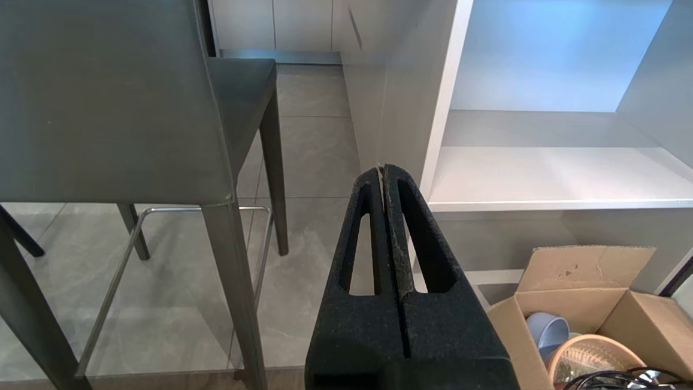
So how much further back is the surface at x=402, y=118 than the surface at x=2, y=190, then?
Approximately 237 mm

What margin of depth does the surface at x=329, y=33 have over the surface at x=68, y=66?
Approximately 1817 mm

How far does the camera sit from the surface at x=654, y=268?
Approximately 836 mm

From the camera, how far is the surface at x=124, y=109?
Approximately 406 mm

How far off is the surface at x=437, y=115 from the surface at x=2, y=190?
Approximately 544 mm

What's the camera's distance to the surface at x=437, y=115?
Approximately 512 mm

